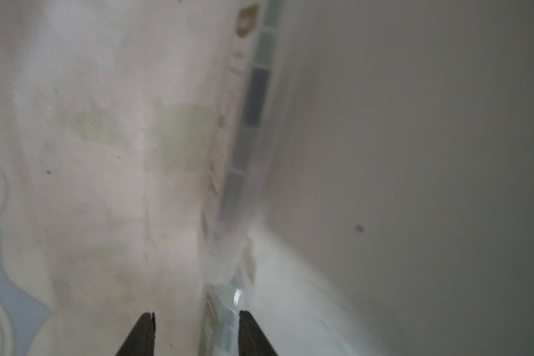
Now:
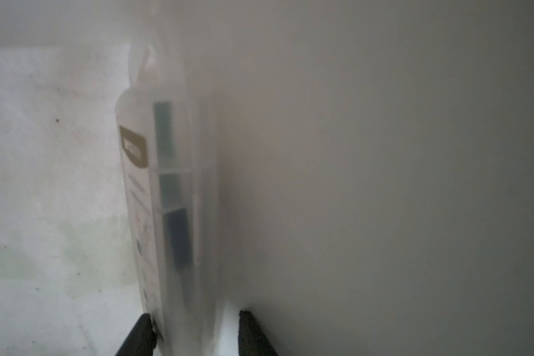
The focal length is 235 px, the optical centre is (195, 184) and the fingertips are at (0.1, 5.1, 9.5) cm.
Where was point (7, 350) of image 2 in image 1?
[82, 206]
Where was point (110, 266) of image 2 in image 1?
[180, 151]
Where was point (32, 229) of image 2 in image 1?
[130, 99]
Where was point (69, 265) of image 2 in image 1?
[151, 140]
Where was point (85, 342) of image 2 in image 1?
[144, 214]
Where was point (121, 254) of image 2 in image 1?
[191, 142]
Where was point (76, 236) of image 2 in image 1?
[163, 115]
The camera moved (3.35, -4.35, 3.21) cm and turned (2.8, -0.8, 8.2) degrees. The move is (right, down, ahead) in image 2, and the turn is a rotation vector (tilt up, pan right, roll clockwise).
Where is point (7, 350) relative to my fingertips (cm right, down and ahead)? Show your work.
Match in image 1: (82, 206)
Lens distortion: small, but non-square pixels can throw off triangulation
Depth ≈ 11.2 cm
Right of the camera ≈ -9.0 cm
Down from the camera ≈ 7.4 cm
Offset = (right, down, depth) - fingertips = (-9.0, 7.4, 11.2) - (0.1, 5.1, 9.5) = (-9.1, 2.3, 1.7) cm
Between the fingers? no
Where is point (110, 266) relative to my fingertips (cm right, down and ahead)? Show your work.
Match in image 1: (180, 151)
Lens distortion: small, but non-square pixels can throw off triangulation
Depth ≈ 11.2 cm
Right of the camera ≈ -4.0 cm
Down from the camera ≈ 3.7 cm
Offset = (right, down, depth) - fingertips = (-4.0, 3.7, 11.2) - (0.1, 5.1, 9.5) = (-4.1, -1.4, 1.7) cm
Between the fingers? no
